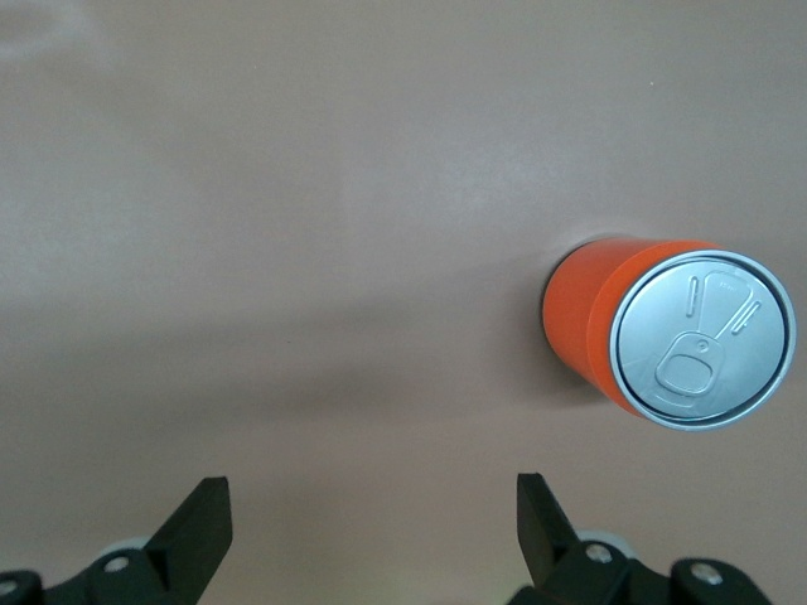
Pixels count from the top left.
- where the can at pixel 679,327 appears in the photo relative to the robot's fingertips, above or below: above
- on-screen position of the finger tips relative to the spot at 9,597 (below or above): above
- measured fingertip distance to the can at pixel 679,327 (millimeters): 372
